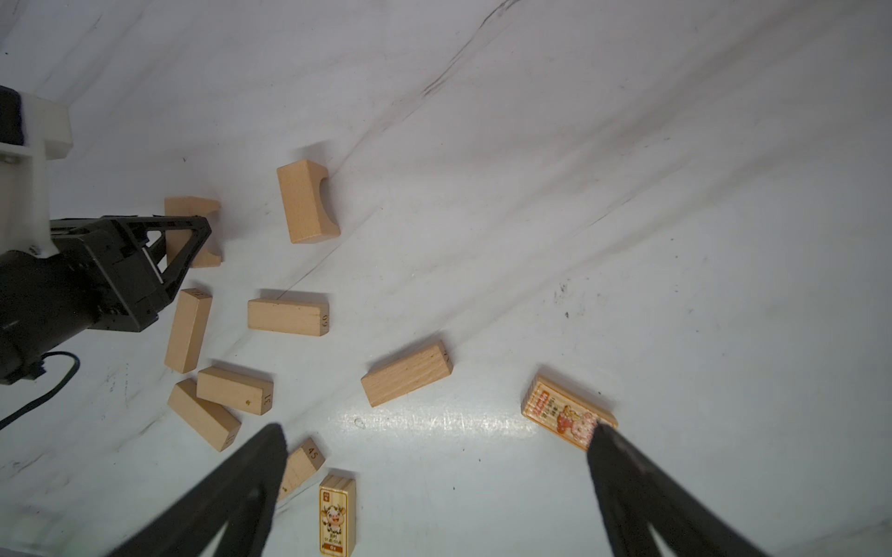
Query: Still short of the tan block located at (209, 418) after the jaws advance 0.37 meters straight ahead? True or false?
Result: false
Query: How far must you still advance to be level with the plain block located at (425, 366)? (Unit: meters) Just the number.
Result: 0.127
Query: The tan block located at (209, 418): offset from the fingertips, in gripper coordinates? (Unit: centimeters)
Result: 21.8 left, then 17.5 down, then 14.8 forward
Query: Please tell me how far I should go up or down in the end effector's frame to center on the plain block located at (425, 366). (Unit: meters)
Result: 0.093 down
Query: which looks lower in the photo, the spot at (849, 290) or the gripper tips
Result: the gripper tips
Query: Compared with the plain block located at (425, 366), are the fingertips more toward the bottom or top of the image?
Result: bottom
